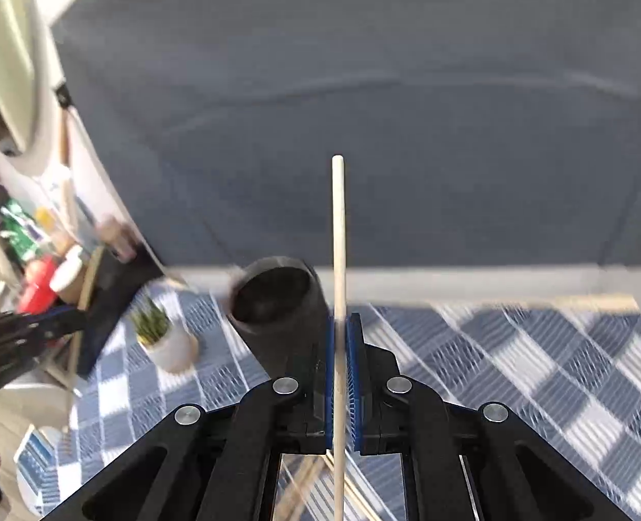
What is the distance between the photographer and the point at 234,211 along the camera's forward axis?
515mm

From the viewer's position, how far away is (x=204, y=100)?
378mm

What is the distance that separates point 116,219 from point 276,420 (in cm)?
71.7

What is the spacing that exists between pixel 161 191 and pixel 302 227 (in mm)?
281

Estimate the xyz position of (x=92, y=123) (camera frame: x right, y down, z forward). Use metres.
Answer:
(-0.447, -0.257, 0.450)

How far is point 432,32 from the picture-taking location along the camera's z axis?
25.8cm

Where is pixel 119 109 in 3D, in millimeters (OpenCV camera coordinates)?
(-351, -254, 417)

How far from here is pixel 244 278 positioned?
1.188ft

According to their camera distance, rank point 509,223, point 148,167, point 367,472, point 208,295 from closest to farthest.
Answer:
1. point 367,472
2. point 509,223
3. point 148,167
4. point 208,295

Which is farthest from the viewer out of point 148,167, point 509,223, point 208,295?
point 208,295

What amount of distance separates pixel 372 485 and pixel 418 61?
484 millimetres

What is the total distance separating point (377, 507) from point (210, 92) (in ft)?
1.84

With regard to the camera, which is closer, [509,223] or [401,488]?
[401,488]

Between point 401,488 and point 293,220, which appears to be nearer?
point 401,488

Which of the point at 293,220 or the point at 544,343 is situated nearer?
the point at 544,343

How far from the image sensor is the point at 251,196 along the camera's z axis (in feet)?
1.59

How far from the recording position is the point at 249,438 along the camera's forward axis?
0.06 m

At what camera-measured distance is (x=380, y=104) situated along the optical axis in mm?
334

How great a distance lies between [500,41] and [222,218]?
50.2cm

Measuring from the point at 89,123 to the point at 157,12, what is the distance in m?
0.29

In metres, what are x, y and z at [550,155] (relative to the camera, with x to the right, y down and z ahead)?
(0.296, -0.133, 0.309)

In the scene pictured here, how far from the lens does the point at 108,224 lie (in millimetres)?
589

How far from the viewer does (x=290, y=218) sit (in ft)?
1.63
